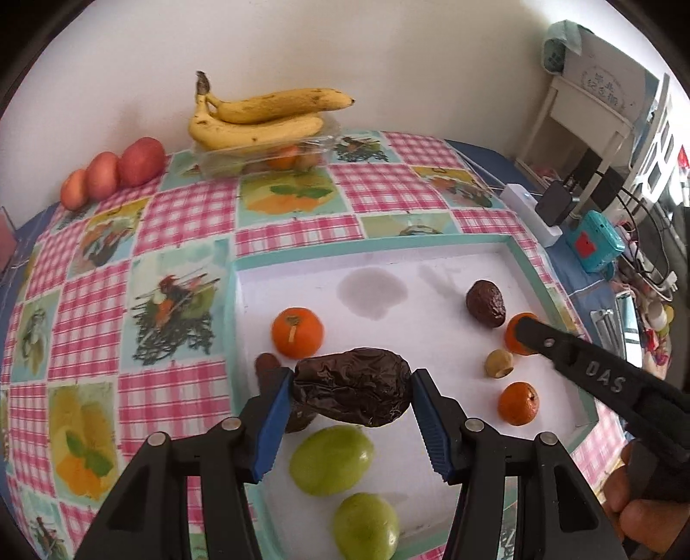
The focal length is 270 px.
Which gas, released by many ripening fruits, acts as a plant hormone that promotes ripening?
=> Ethylene
Checking: how far is the white tray located at (431, 267) from my camera right now? Use cm. Roughly is fine.
=> around 25 cm
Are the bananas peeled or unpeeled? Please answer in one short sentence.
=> The bananas are unpeeled.
What's the straight distance from the dark wrinkled avocado located at (354, 386) over to the white tray located at (431, 267)? Use cm. Roughly is fine.
=> around 17 cm
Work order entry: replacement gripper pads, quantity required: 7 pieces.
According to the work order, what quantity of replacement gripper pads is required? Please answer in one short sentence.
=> The quantity required is 7 pieces.
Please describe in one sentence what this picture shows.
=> A gripper holds a dark, wrinkled object above a white tray of assorted fruit, which rests on a table covered with a checked, fruit-patterned cloth.
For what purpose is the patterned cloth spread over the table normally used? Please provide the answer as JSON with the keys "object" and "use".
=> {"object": "tablecloth", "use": "covering and protecting a table"}
Range to the dark wrinkled avocado located at (354, 386)? Use cm. Roughly is fine.
=> around 11 cm
